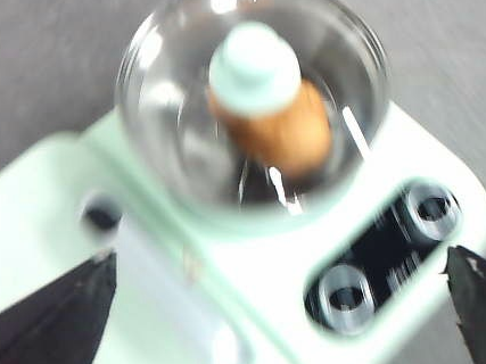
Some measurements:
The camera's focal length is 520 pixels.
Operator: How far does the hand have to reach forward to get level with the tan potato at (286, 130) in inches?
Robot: Depth-wise, along the approach, the tan potato at (286, 130) lies in front of the fingers by 7.0 in.
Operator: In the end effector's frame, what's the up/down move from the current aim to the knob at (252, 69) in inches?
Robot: In the wrist view, the vertical jog that puts the tool tip in line with the knob at (252, 69) is 0.5 in up.
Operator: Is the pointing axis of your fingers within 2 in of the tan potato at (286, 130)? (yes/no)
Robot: yes
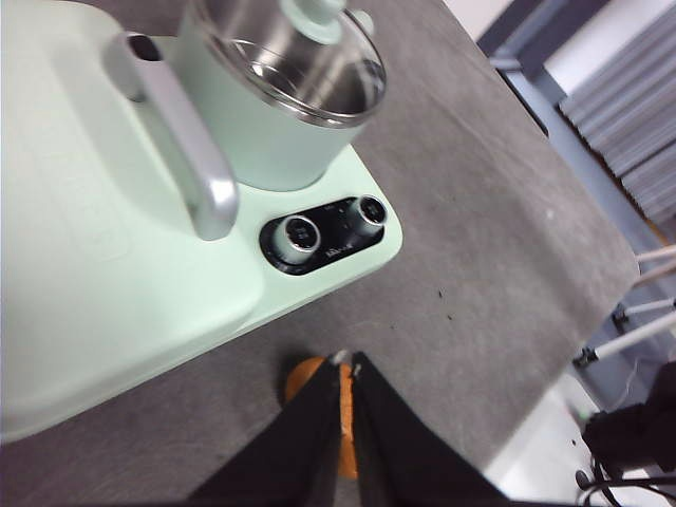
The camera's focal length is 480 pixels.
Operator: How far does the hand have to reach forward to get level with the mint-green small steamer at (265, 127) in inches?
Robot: Depth-wise, along the approach, the mint-green small steamer at (265, 127) lies in front of the fingers by 9.1 in.
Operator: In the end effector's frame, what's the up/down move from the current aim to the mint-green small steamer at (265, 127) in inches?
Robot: In the wrist view, the vertical jog that puts the tool tip in line with the mint-green small steamer at (265, 127) is 1.5 in up.
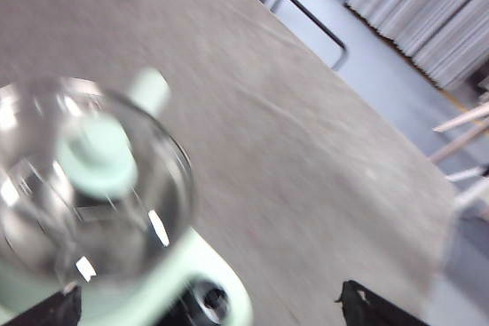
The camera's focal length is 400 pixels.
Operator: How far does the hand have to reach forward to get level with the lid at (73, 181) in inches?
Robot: Depth-wise, along the approach, the lid at (73, 181) lies in front of the fingers by 5.2 in.
